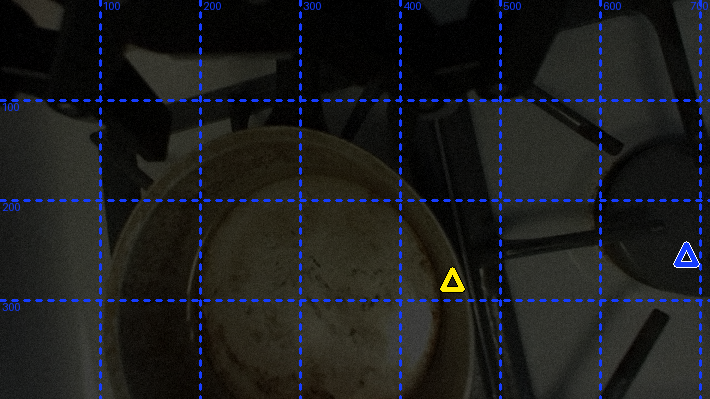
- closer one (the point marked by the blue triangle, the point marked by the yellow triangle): The point marked by the yellow triangle
